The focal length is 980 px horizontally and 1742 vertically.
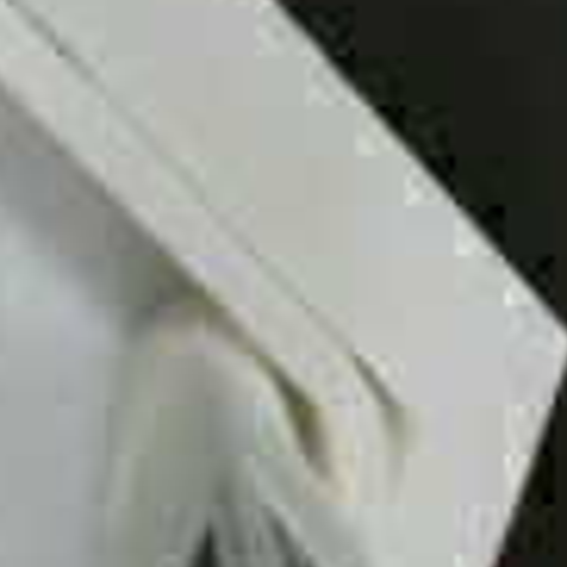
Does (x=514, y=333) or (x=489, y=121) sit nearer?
(x=514, y=333)

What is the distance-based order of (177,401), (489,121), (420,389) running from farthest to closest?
1. (489,121)
2. (420,389)
3. (177,401)

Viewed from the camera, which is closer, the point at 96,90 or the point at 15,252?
the point at 96,90

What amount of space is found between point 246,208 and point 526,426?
2.12 inches

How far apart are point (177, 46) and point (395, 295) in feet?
0.140

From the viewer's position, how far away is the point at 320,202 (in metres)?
0.159

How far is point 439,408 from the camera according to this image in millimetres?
167

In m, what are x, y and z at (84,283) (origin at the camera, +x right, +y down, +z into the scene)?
(-0.037, 0.000, 0.180)

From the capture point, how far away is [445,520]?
0.170 m

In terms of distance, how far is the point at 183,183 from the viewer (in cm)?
15.6

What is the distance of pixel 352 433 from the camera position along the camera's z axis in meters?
0.164

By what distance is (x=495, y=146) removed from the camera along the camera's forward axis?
192 mm

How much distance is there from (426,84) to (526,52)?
2.0 centimetres

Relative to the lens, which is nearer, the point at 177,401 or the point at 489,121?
the point at 177,401

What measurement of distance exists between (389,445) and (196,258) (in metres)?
0.038

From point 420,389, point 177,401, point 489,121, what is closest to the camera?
point 177,401

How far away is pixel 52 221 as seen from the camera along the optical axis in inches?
7.02

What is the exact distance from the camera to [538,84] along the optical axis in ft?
0.631

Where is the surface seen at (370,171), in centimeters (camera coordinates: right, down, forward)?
(1.4, -1.0, 16.0)

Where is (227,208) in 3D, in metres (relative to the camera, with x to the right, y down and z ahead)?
(-0.009, -0.007, 0.157)

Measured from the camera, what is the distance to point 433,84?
0.189 m

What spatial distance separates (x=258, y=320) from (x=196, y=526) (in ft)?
0.202
